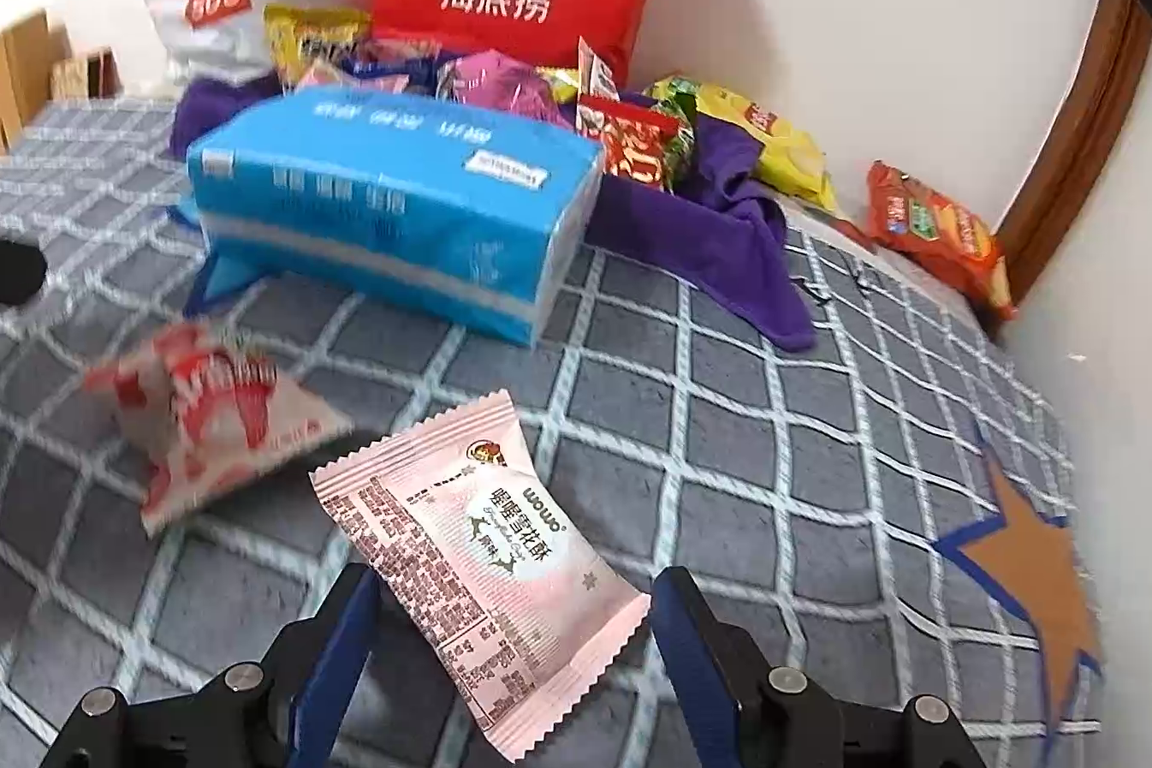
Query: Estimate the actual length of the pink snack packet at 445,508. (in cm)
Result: 7.9 centimetres
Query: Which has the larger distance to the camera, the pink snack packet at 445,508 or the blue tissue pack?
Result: the blue tissue pack
